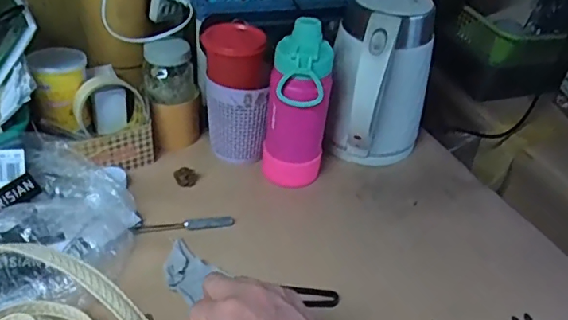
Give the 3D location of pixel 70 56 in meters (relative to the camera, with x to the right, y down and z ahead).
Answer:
(-0.273, -0.132, 0.650)

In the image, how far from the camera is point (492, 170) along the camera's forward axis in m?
0.885

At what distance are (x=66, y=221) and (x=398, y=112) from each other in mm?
426

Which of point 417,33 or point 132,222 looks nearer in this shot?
point 132,222

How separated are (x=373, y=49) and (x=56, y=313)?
42.5 centimetres

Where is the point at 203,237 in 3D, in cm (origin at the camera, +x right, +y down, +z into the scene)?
(-9.3, 9.0, 58.9)

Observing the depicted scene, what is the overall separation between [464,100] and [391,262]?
0.473 meters

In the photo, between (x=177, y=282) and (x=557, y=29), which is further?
(x=557, y=29)

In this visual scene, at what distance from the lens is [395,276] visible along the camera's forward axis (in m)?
0.588

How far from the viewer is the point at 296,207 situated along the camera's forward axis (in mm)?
654

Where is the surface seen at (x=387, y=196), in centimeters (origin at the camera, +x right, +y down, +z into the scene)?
(13.8, 4.8, 67.7)

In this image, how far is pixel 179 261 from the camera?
0.543 meters

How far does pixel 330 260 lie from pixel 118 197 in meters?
0.257

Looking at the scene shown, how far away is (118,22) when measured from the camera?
687mm

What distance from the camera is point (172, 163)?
0.684 metres

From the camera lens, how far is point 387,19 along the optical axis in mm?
598

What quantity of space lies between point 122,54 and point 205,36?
0.154 m

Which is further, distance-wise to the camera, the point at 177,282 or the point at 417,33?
the point at 417,33

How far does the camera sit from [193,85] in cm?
69.4

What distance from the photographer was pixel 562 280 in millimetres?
569

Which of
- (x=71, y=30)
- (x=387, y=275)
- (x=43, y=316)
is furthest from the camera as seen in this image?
(x=71, y=30)

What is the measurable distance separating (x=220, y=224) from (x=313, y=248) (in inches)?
4.51

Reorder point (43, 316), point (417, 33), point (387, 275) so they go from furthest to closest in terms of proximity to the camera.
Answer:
point (417, 33) > point (387, 275) > point (43, 316)
